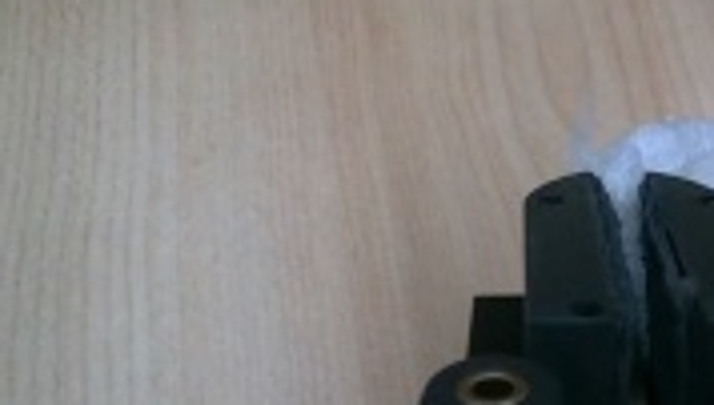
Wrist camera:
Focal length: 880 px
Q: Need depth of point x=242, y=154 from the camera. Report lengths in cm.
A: 15.3
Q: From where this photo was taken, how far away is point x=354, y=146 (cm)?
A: 15.2
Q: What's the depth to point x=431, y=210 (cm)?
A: 14.5
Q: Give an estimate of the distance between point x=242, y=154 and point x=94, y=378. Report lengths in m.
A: 0.041
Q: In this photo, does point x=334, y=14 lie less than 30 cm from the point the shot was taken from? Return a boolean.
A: true
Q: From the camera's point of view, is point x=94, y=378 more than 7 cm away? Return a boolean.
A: true
